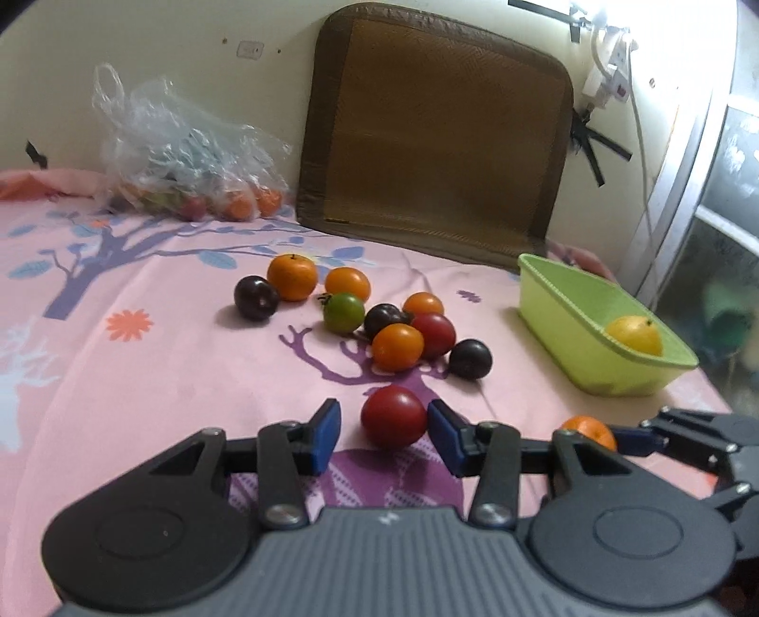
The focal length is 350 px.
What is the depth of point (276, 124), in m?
0.396
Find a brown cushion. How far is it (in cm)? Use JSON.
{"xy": [436, 144], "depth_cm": 42.8}
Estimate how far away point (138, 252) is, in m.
0.249
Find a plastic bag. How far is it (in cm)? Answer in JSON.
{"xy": [170, 157], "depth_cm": 30.0}
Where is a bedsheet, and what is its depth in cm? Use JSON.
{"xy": [127, 350], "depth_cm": 16.1}
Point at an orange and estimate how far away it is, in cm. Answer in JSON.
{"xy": [293, 275], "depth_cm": 23.6}
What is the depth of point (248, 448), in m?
0.092
